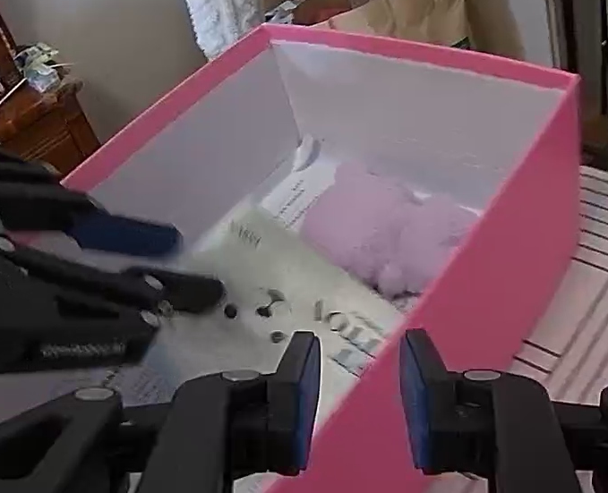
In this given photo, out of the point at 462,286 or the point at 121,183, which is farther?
the point at 121,183

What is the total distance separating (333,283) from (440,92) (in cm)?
11.3

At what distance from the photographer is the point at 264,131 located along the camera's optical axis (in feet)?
1.399

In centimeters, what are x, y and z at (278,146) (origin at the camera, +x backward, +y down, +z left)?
(-44.1, -6.6, 1.7)

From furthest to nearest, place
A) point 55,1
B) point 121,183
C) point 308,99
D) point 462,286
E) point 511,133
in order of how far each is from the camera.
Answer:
point 55,1, point 308,99, point 121,183, point 511,133, point 462,286

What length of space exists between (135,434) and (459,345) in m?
0.182

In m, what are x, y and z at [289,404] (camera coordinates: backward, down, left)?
(-0.101, 0.024, 0.002)

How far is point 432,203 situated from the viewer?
14.03 inches

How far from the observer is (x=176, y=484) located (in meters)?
0.071

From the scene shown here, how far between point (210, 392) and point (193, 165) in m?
0.307

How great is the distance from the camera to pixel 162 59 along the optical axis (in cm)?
159.4

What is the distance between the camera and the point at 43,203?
26.2 cm

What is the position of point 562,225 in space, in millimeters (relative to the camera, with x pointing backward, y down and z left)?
(-311, -9, -127)

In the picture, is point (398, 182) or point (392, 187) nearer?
point (392, 187)

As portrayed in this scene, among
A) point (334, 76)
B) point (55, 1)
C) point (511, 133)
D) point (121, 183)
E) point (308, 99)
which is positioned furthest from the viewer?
point (55, 1)

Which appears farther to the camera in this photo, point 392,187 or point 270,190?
point 270,190

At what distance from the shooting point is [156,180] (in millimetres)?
373

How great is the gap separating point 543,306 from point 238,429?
0.263m

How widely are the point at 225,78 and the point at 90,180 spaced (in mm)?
104

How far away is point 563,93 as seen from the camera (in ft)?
0.879

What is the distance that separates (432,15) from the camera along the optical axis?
1147mm

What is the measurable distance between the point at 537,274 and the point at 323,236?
11.8cm

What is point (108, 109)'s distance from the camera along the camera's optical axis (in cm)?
155.4
